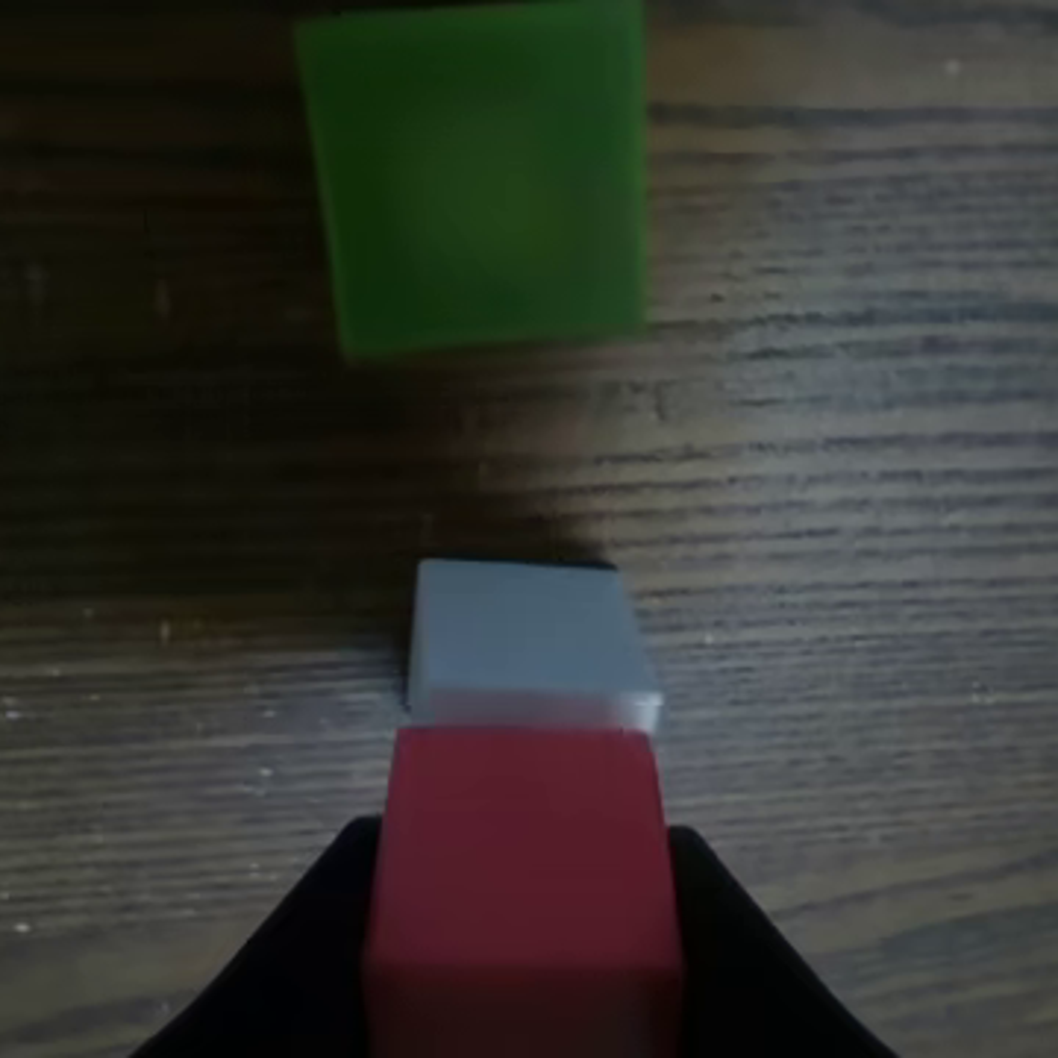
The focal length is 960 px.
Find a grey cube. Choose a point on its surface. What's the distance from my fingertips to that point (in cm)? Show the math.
Where the fingertips would meet: pixel (511, 883), depth ~ 9.6 cm
Grey cube: pixel (530, 639), depth ~ 10.7 cm
Ahead = object depth - fingertip depth = 10.7 - 9.6 = 1.1 cm
Right of the fingertips ~ 0.2 cm
Down from the fingertips ~ -2.4 cm
Straight-line distance = sqrt(ahead**2 + right**2 + down**2) = sqrt(1.1**2 + 0.2**2 + (-2.4)**2) = 2.6 cm
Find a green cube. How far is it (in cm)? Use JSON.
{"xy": [480, 171], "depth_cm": 7.3}
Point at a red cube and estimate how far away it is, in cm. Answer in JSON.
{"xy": [521, 877], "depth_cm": 8.1}
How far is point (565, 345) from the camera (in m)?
0.109
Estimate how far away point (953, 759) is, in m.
0.145
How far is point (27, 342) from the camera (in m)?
0.104
